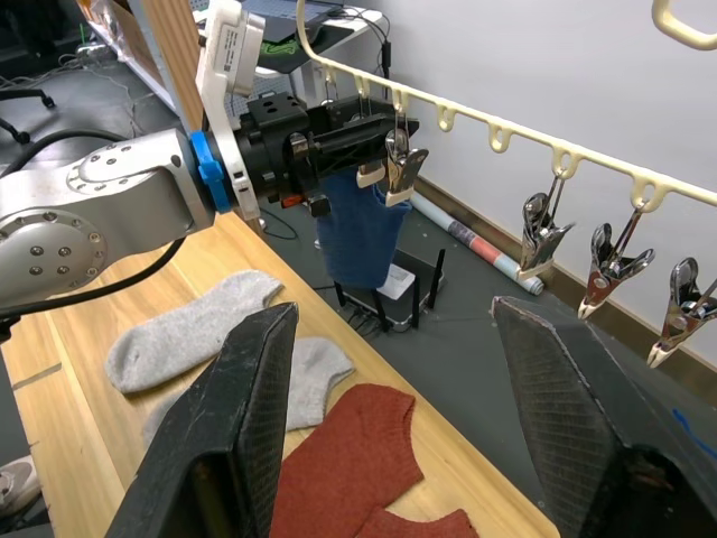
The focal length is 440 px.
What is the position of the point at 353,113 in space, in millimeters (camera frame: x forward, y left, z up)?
(287, 5, 102)

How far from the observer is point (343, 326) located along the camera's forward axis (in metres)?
0.441

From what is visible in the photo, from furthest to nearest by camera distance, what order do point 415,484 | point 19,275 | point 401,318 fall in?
point 401,318 > point 415,484 > point 19,275

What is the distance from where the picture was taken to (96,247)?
225mm

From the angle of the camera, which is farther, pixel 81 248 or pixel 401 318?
pixel 401 318

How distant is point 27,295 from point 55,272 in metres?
0.021

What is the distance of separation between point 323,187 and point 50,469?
1.080ft

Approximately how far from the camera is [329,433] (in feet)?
1.199

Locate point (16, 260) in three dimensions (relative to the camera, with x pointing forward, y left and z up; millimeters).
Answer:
(207, 166, 4)

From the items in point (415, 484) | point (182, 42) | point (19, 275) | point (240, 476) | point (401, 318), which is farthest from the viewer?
point (401, 318)

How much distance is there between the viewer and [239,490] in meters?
0.062

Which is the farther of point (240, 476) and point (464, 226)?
point (464, 226)

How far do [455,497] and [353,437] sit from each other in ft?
0.297

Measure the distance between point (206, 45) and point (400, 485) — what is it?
1.067 feet

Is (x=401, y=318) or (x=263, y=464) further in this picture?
(x=401, y=318)

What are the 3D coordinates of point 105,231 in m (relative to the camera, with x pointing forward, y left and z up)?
(0.225, 0.133, 0.019)

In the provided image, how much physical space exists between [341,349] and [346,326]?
0.099 ft

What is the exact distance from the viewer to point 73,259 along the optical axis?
220 millimetres

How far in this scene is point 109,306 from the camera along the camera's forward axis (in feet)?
1.580

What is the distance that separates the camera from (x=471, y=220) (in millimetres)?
1357

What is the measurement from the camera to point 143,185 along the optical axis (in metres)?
0.224

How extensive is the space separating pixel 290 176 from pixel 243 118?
4.3 cm

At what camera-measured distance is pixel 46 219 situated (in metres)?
0.206
